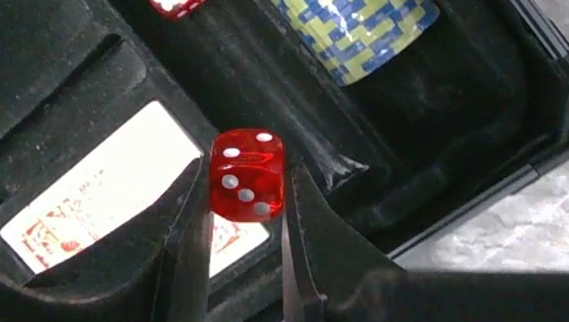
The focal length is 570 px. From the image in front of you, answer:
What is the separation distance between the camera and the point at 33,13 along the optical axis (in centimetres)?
21.6

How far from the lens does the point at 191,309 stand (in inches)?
3.63

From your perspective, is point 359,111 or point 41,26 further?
point 41,26

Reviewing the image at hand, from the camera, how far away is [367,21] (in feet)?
0.530

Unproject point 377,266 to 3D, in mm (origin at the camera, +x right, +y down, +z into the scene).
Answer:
(13, 14, 82)

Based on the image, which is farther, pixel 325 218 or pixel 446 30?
pixel 446 30

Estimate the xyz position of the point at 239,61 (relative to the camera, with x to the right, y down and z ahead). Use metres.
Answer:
(-0.017, -0.037, 0.208)

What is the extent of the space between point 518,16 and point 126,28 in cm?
12.7

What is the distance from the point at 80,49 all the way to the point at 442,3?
0.126 meters

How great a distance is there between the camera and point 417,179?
183 millimetres

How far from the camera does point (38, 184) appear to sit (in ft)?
0.728

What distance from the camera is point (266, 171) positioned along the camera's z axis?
0.443 feet

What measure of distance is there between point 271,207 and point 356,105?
0.220ft

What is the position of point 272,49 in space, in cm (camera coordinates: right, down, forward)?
(-0.4, -4.0, 20.3)

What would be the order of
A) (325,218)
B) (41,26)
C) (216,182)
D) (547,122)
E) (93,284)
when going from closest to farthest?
(93,284) → (325,218) → (216,182) → (547,122) → (41,26)

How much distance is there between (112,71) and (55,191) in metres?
0.051

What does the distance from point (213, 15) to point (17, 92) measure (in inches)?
3.51

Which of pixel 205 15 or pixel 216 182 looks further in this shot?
pixel 205 15

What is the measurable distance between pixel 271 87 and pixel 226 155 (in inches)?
3.08

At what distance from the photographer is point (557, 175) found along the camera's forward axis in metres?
0.219

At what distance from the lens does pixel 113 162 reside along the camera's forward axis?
0.695 ft

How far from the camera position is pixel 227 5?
0.665 feet

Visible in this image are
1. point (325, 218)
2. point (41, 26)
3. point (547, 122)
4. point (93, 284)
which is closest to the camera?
point (93, 284)
